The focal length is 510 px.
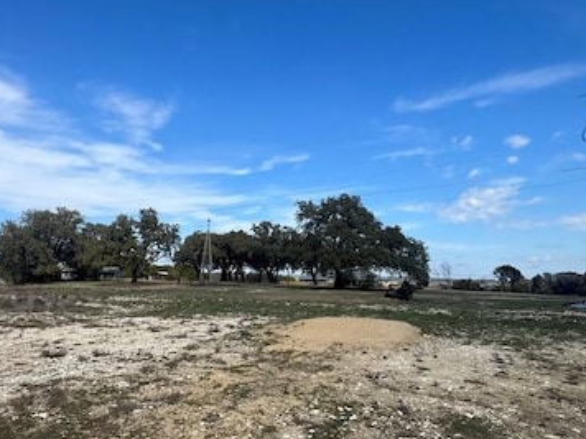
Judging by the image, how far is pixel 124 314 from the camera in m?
26.9

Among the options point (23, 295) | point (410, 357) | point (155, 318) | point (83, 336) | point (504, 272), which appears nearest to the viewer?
point (410, 357)

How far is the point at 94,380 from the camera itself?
461 inches

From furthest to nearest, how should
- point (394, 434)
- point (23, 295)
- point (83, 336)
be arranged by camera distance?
point (23, 295), point (83, 336), point (394, 434)

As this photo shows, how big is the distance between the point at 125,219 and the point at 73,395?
69558mm

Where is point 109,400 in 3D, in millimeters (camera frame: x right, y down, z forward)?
(-3599, 3512, 10126)

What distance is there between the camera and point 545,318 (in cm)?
2429

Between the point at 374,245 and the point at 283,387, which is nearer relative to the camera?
the point at 283,387

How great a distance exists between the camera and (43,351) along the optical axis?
15.6 meters

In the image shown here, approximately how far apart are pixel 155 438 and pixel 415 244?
53.2 meters

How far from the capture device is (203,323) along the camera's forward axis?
899 inches

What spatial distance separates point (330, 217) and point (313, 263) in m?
5.57

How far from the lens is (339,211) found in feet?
192

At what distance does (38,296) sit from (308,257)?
95.6 ft

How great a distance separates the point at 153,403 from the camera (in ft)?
32.3

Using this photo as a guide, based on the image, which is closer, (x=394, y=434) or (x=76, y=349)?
(x=394, y=434)

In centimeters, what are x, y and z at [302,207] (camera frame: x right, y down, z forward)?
(90, -137, 5975)

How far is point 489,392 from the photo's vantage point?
10.6m

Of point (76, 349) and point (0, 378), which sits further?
point (76, 349)

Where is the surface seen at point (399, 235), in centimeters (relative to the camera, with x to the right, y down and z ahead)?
(1143, 172, 5749)

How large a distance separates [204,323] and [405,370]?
40.0ft

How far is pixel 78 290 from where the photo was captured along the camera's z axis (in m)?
52.3

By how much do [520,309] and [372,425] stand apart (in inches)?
956
